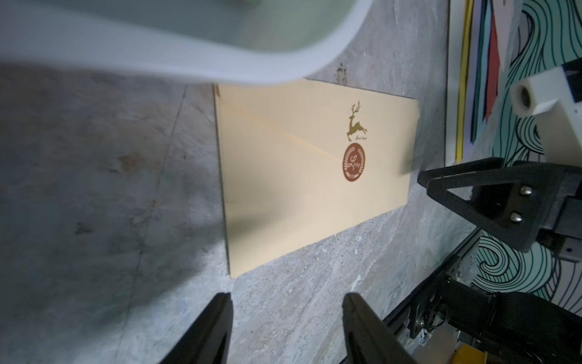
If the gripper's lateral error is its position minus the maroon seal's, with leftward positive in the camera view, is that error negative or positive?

positive

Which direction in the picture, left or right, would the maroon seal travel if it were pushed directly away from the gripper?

right

